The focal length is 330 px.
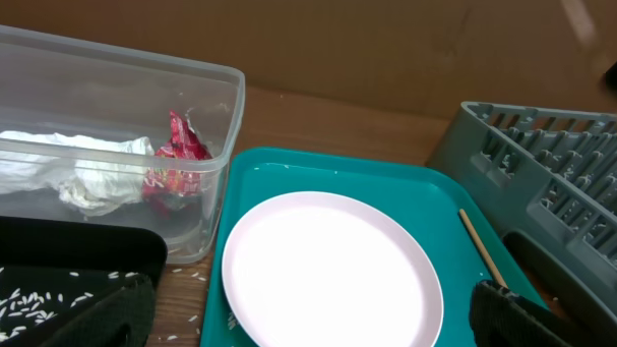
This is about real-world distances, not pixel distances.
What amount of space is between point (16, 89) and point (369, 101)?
0.510 metres

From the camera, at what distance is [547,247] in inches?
13.22

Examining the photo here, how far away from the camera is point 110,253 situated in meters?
0.245

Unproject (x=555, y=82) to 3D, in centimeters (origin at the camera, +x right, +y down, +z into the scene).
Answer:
(48.0, -17.6, 62.8)

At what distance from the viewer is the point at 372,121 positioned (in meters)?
0.585

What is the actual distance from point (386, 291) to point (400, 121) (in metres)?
0.396

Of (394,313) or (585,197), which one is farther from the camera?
(585,197)

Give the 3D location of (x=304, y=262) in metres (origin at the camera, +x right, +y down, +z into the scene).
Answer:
(-0.004, 0.079, 0.295)

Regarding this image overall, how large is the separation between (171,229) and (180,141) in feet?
0.367

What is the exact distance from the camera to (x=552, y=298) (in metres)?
0.335

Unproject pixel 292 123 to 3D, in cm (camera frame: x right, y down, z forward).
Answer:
(-2.5, -7.7, 51.6)

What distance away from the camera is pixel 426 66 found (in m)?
0.596

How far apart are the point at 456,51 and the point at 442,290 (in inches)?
17.76

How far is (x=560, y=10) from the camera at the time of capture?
552 millimetres

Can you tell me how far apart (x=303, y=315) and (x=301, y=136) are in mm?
288

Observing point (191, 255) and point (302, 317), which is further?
point (191, 255)

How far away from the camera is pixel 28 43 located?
325mm

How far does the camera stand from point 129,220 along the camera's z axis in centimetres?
24.8

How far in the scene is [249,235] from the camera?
11.56 inches

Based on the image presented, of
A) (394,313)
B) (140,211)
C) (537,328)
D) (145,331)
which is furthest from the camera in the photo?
(394,313)

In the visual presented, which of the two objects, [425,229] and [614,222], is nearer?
[614,222]

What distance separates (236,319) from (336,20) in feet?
1.588

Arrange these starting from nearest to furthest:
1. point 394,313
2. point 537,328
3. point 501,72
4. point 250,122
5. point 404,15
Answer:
point 537,328 < point 394,313 < point 250,122 < point 404,15 < point 501,72
